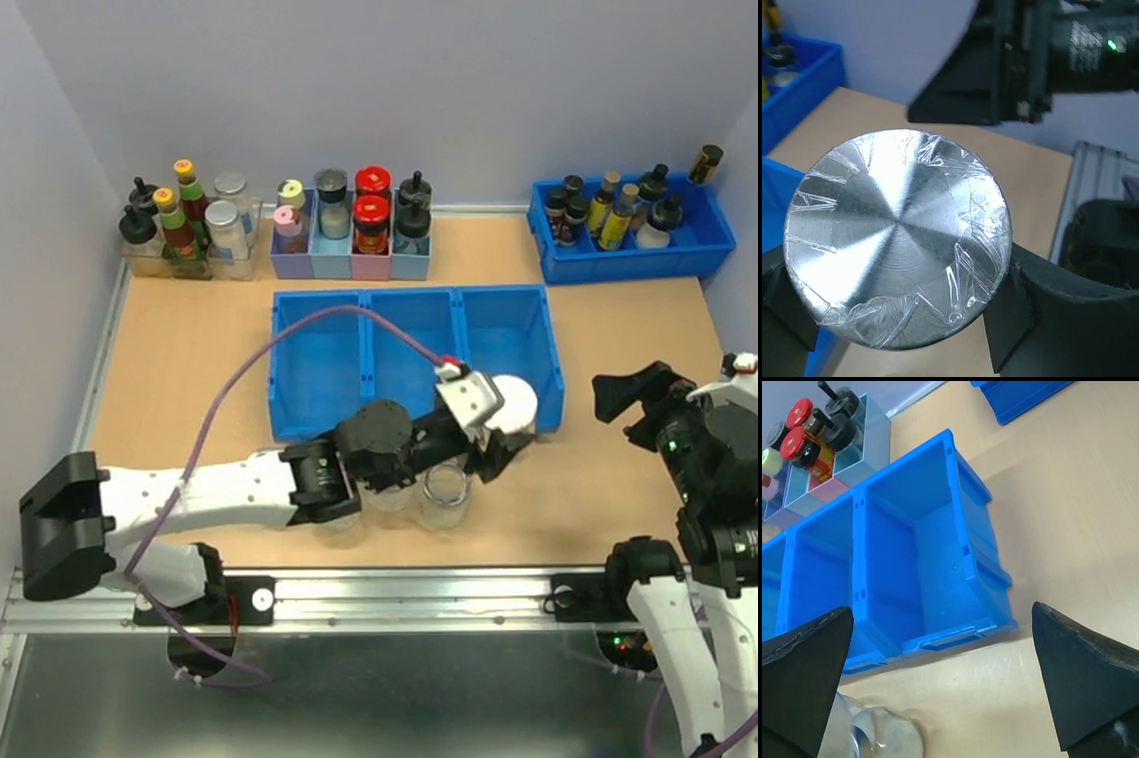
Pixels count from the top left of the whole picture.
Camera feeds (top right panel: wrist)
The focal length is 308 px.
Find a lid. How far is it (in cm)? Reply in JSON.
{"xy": [898, 239], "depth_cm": 8.8}
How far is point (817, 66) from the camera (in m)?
0.64
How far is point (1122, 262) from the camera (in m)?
0.30
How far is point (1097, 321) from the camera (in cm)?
5.0
